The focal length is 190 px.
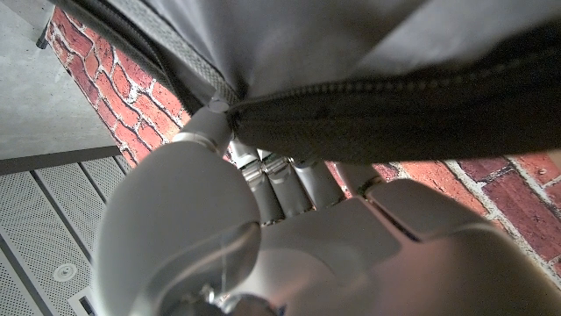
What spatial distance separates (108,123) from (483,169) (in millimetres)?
980

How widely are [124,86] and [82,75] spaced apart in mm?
217

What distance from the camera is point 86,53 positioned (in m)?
0.618

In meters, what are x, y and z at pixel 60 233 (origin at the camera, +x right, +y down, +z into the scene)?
(-1.056, 0.316, 0.958)

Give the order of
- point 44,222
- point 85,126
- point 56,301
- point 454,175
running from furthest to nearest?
point 85,126, point 44,222, point 56,301, point 454,175

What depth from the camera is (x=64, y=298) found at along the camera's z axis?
859 mm

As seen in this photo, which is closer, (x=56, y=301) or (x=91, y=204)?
(x=56, y=301)

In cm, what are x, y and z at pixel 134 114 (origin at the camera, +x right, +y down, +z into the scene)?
(-42.4, -13.3, 58.5)

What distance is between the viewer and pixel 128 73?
537 mm

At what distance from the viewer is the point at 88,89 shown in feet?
2.080

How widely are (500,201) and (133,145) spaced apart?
0.927m

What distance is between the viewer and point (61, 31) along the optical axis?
25.02 inches

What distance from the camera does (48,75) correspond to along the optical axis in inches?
31.19

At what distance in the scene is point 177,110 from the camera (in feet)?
1.772

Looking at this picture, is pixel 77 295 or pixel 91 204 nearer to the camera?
pixel 77 295

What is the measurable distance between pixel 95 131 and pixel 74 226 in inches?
20.00

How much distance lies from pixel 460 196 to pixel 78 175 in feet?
5.579

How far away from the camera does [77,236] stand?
3.268 feet

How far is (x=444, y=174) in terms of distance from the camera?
38.5 centimetres

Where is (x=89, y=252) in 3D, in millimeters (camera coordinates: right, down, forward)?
(-952, 420, 998)

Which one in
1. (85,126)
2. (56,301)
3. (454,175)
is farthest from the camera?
(85,126)

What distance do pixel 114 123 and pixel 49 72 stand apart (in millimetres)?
484
